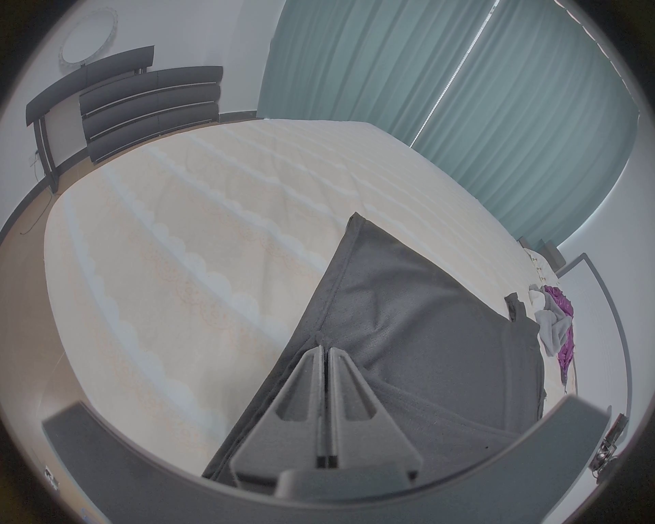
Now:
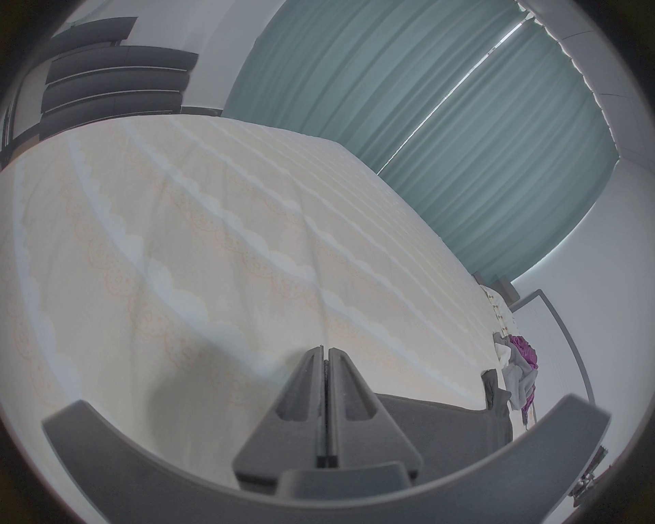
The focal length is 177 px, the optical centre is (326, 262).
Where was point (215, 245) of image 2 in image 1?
[308, 182]
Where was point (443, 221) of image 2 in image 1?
[481, 185]
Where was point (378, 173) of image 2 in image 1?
[411, 145]
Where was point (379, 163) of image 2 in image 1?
[410, 135]
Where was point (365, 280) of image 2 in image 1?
[390, 204]
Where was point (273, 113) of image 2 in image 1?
[303, 106]
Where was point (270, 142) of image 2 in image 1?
[315, 132]
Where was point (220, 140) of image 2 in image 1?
[286, 135]
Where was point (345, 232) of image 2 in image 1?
[376, 181]
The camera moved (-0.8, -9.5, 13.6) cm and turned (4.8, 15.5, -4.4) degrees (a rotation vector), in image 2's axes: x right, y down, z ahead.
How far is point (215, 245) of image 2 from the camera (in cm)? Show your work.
Same point in image 1: (308, 182)
Lens distortion: too large to triangulate
Depth ≈ 11.6 cm
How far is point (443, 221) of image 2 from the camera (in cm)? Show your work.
Same point in image 1: (481, 185)
Lens distortion: too large to triangulate
Depth ≈ 130.8 cm
